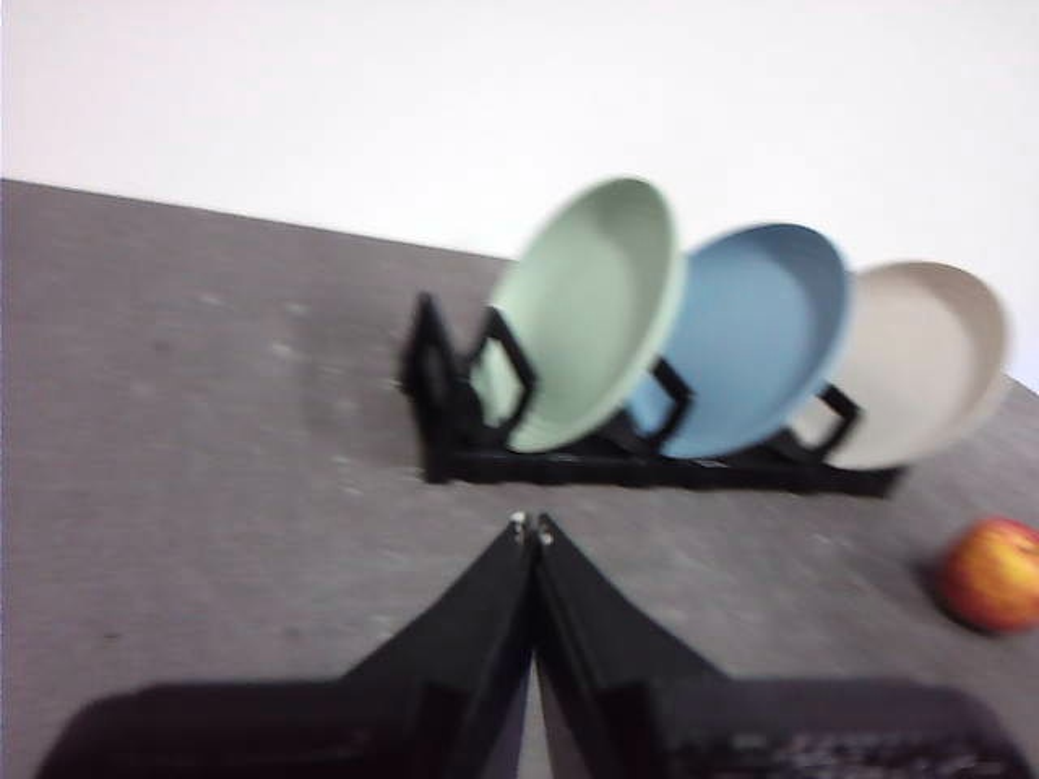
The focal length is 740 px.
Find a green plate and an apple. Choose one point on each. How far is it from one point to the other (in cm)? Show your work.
Green plate: at (593, 307), depth ≈ 52.1 cm
Apple: at (994, 576), depth ≈ 47.6 cm
Gap in the image plane ≈ 31.1 cm
Depth gap = 52.1 - 47.6 = 4.5 cm
Straight-line distance = sqrt(gap in the image plane^2 + depth gap^2) = sqrt(31.1^2 + 4.5^2) = 31.4 cm
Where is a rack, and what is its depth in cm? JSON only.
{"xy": [650, 464], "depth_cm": 52.7}
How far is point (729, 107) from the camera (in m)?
0.866
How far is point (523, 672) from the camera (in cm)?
11.9
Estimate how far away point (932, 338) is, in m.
0.624
